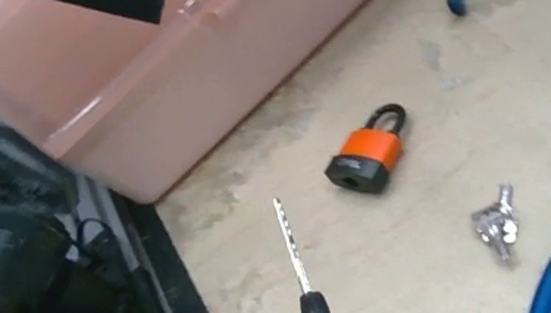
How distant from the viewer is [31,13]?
47.4cm

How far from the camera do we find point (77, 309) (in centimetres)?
48.8

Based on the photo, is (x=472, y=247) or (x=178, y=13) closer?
(x=472, y=247)

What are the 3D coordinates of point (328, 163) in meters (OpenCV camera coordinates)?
(0.042, 0.006, 0.496)

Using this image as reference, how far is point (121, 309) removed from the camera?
1.701 feet

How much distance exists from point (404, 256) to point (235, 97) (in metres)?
0.234

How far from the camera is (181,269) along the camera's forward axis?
530 millimetres

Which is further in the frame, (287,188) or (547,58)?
(287,188)

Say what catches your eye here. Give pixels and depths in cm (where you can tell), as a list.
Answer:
- orange padlock [368,155]: 44.2 cm
- key [294,250]

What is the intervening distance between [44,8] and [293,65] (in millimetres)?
207

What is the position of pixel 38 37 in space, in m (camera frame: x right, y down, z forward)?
(-0.167, -0.084, 0.483)

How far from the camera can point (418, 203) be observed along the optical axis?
419 millimetres

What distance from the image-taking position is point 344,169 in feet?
1.463

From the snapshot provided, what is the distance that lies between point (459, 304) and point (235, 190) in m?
0.241

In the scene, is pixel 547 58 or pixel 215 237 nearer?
pixel 547 58

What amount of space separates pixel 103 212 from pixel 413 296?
364 mm

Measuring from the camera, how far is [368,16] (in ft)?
1.878

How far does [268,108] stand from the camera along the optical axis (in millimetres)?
585
